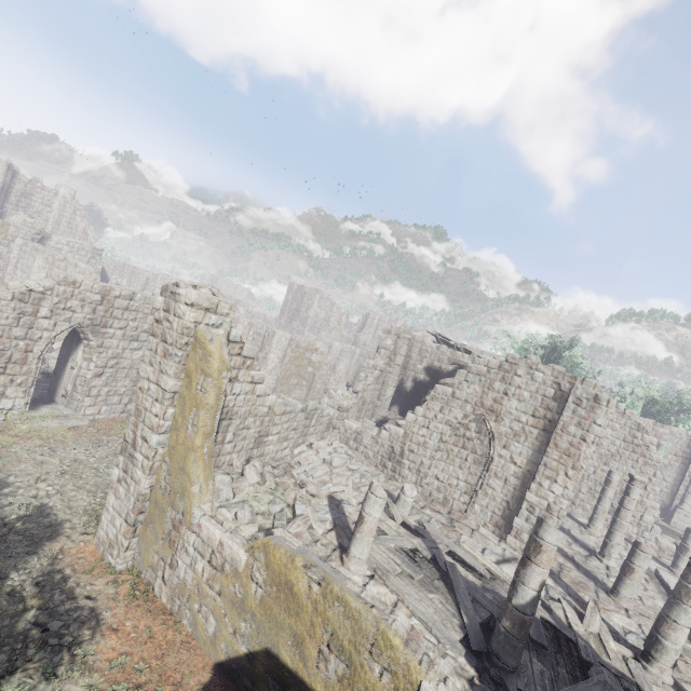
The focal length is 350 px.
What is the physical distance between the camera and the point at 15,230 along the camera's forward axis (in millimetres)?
26734

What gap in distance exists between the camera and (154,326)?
8.88m

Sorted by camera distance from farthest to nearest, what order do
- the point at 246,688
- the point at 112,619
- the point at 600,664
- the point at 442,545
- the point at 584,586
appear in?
1. the point at 584,586
2. the point at 442,545
3. the point at 600,664
4. the point at 112,619
5. the point at 246,688

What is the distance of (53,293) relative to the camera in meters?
13.6

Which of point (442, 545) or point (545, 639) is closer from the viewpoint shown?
point (545, 639)

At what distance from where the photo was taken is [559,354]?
104 feet

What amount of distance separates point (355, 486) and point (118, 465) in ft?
26.4

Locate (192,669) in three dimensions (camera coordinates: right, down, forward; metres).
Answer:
(-3.07, 6.51, 6.93)

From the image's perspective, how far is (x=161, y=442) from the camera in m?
8.60

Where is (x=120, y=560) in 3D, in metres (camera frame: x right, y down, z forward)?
(-5.63, 5.39, 8.65)

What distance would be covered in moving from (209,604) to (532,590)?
267 inches

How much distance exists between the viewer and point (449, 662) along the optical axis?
7.11 meters

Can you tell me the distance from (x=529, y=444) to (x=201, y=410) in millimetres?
12032

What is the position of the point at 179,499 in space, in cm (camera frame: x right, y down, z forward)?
(-400, 372, 834)

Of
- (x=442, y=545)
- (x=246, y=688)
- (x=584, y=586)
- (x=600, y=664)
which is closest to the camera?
(x=246, y=688)

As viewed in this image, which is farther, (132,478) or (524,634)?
(132,478)

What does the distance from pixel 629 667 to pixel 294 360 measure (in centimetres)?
2328

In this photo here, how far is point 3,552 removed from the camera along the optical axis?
8250 millimetres

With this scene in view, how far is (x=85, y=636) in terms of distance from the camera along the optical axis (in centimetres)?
696

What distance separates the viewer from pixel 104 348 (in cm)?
1584

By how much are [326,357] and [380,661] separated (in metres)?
26.2

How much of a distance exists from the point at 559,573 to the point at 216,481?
1235 centimetres

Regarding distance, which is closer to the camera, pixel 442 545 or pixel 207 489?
pixel 207 489
